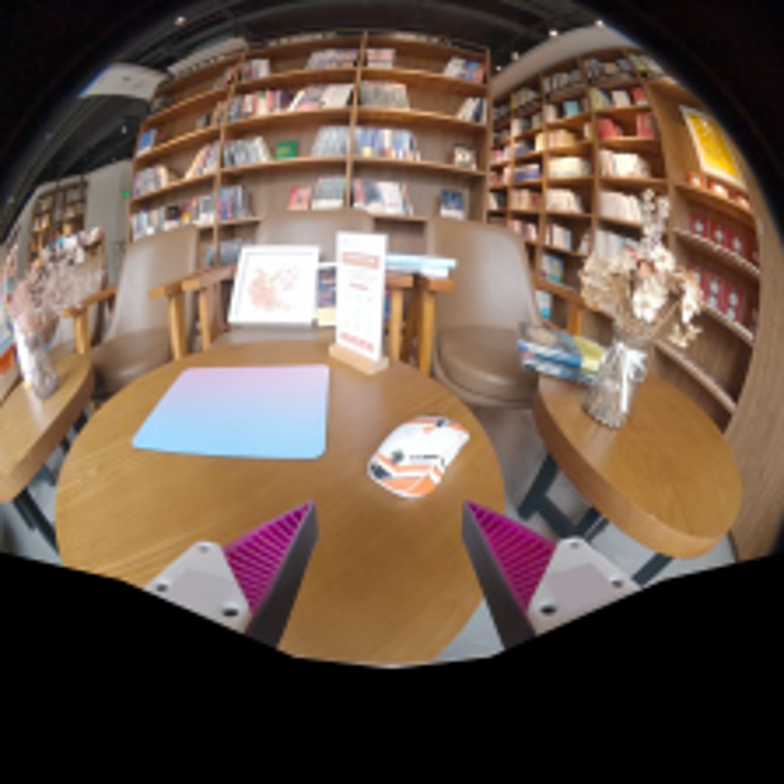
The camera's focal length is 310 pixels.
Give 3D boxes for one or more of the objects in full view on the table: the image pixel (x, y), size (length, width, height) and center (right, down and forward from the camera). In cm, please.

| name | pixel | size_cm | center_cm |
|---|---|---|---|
| orange and white mouse | [411, 460] | [10.8, 5.5, 4.0] | [3.3, 6.3, 30.2] |

